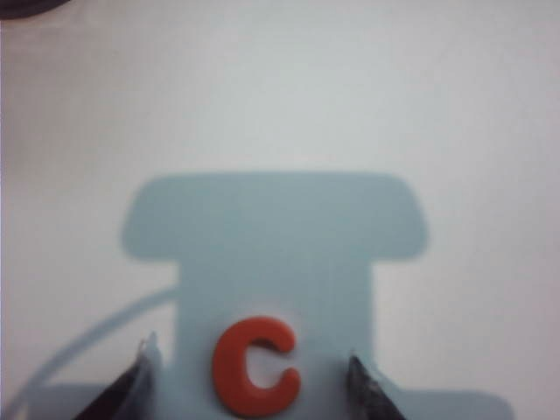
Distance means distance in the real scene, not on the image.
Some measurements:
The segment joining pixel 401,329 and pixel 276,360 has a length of 33 mm.
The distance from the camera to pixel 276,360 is 104 mm.
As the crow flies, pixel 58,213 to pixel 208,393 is 64 mm.
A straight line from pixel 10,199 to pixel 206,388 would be 74 mm long.
